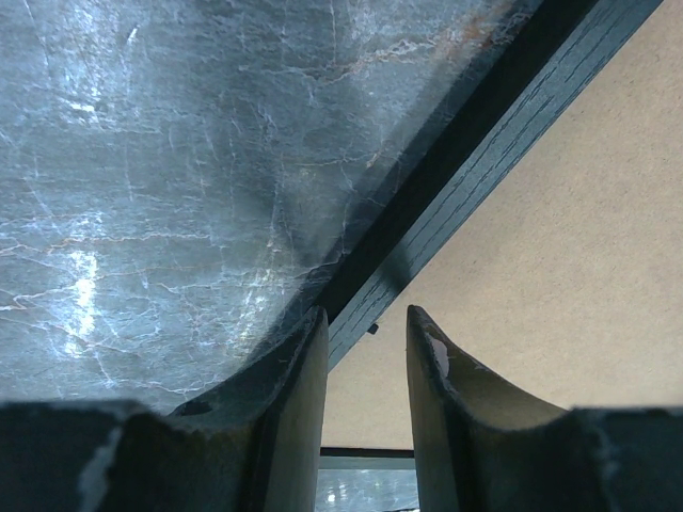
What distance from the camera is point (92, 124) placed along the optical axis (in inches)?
4.21

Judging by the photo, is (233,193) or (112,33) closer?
(112,33)

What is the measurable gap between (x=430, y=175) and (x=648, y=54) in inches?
2.65

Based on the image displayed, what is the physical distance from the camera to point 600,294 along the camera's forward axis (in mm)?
191

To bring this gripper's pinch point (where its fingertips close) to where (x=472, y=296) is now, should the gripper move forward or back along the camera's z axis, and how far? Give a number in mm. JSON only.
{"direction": "forward", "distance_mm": 27}

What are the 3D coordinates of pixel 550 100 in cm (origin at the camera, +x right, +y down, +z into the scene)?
(5.4, -4.0, 11.6)

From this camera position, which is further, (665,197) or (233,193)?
(665,197)

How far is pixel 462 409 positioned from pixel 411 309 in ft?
0.23

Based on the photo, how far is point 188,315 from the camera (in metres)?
0.16

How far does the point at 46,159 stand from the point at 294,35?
6.4cm

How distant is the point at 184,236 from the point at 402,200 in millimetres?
64

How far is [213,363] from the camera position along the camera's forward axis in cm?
17.9

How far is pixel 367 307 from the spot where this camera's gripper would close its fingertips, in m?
0.01

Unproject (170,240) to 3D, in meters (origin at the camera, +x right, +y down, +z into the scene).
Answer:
(-0.048, -0.004, 0.134)

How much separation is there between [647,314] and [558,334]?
0.153 feet

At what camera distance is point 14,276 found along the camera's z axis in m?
0.13

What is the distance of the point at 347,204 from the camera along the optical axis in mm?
137

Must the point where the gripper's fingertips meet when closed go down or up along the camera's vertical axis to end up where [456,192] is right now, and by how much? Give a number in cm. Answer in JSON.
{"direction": "up", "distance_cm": 3.7}

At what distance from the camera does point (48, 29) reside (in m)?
0.09

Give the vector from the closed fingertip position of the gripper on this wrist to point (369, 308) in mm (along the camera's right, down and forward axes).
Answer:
(2, -1, 12)

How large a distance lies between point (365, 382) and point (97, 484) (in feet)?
0.59

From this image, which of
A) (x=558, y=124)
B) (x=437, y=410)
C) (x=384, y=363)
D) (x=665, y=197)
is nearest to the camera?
(x=437, y=410)

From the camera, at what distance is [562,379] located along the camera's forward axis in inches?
9.31

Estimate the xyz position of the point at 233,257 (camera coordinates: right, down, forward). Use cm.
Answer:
(-3.3, 0.1, 14.3)

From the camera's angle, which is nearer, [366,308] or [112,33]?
[112,33]

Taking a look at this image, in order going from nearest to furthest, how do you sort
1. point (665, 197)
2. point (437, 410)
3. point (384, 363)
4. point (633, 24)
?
point (437, 410)
point (633, 24)
point (665, 197)
point (384, 363)

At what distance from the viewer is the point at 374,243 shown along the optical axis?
0.475 ft
